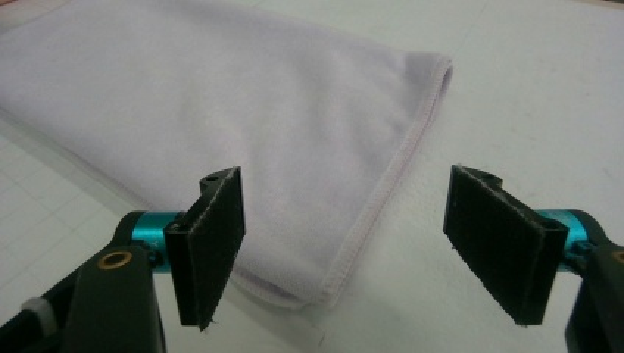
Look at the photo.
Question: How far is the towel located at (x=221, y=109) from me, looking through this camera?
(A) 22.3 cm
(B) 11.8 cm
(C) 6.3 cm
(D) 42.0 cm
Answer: (A) 22.3 cm

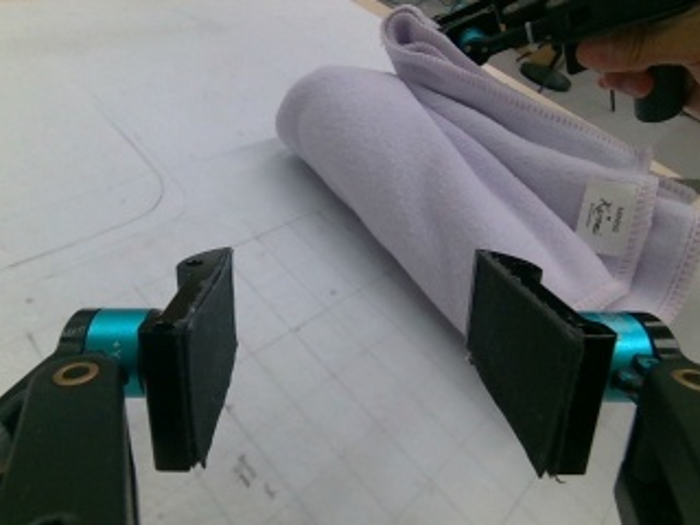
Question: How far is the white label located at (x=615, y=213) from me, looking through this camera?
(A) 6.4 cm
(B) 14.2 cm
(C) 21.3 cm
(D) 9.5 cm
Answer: (C) 21.3 cm

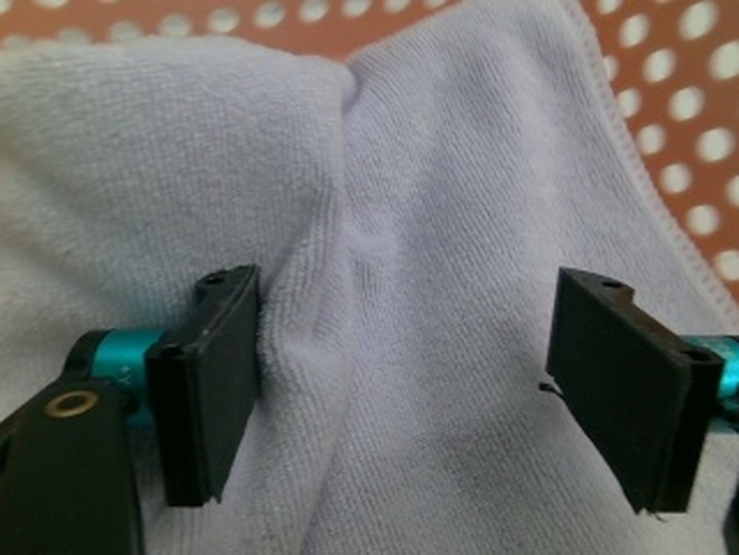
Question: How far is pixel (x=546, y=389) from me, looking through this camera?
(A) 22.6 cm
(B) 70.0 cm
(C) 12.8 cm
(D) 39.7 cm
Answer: (C) 12.8 cm

